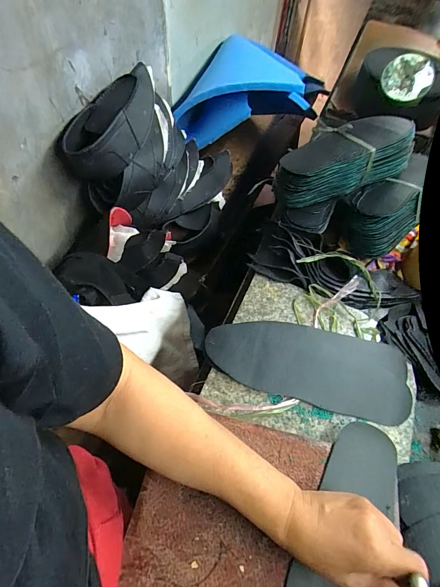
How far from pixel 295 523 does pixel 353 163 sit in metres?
0.503

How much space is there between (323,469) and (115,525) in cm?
22.9

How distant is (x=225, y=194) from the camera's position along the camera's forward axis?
1.023 m

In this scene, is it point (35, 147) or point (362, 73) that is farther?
point (362, 73)

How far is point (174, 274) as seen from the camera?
704 mm

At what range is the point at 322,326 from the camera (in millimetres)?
488

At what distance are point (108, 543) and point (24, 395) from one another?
0.207m

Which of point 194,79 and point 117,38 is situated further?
point 194,79

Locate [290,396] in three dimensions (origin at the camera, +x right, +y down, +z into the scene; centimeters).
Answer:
(9.4, 13.6, 42.2)

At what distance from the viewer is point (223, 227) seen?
3.023 ft

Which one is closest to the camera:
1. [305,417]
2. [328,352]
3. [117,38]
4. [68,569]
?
[68,569]

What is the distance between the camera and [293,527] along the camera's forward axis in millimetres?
285

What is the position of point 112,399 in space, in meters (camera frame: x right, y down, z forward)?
(-0.097, 0.096, 0.289)

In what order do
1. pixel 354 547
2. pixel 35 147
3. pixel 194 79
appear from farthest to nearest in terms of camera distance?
pixel 194 79, pixel 35 147, pixel 354 547

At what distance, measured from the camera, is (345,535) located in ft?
0.898

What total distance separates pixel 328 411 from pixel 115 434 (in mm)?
272

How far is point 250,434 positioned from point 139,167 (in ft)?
1.979

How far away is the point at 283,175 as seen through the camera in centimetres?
51.7

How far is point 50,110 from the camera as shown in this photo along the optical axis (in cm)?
63.5

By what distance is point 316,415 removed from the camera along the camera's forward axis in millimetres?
416

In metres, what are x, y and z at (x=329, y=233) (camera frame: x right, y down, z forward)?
(0.193, -0.106, 0.559)

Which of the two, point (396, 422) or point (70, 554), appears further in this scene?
point (396, 422)

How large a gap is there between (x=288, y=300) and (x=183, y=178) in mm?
514
